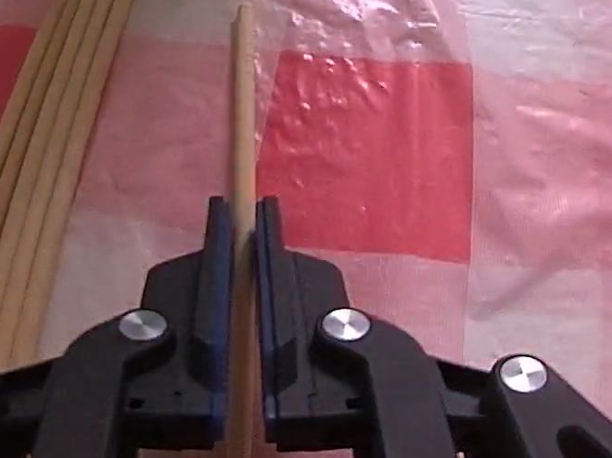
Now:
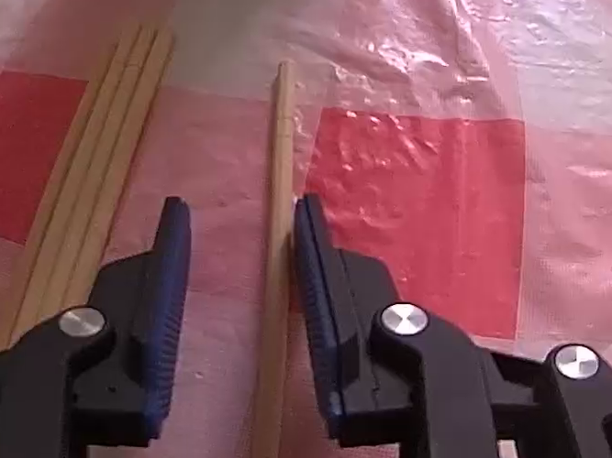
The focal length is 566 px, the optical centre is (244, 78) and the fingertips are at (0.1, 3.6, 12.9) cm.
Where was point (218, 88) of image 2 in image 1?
[181, 34]
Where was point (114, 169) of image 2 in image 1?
[82, 114]
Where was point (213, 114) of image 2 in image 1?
[176, 58]
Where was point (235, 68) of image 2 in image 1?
[196, 15]
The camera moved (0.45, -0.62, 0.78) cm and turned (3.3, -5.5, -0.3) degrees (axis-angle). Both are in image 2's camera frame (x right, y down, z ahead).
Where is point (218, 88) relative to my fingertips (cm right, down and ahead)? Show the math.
Match in image 1: (181, 34)
Lens distortion: small
Corrected for the turn = (181, 34) rotated by (-3.3, 5.5, 0.3) degrees = (236, 67)
Shift in y = 67 - 88 = -21 px
Pixels from centre = 67 - 78 = -11 px
Depth = (focal length · move down - pixels from centre · move ahead) / shift = (566 · (-0.62) - (-11) · 0.78) / (-21) = (-350.92 - (-8.58)) / (-21) = -342.34 / (-21) = 16.3 cm
Right of the camera = (x - centre x) · depth / focal length = (218 - 244) · 16.3 / 566 = -0.7 cm
Down from the camera = (y - centre y) · depth / focal length = (88 - 78) · 16.3 / 566 = 0.3 cm
Offset = (right, down, depth) - fingertips = (-0.7, 0.3, 16.3) - (0.1, 3.6, 12.9) = (-0.8, -3.3, 3.4) cm
Between the fingers? no
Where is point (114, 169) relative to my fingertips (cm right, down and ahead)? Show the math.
Match in image 1: (82, 114)
Lens distortion: too large to triangulate
Depth ≈ 14.9 cm
Right of the camera = (x - centre x) · depth / focal length = (114 - 244) · 14.9 / 566 = -3.4 cm
Down from the camera = (y - centre y) · depth / focal length = (169 - 78) · 14.9 / 566 = 2.4 cm
Offset = (right, down, depth) - fingertips = (-3.4, 2.4, 14.9) - (0.1, 3.6, 12.9) = (-3.5, -1.2, 2.0) cm
Between the fingers? no
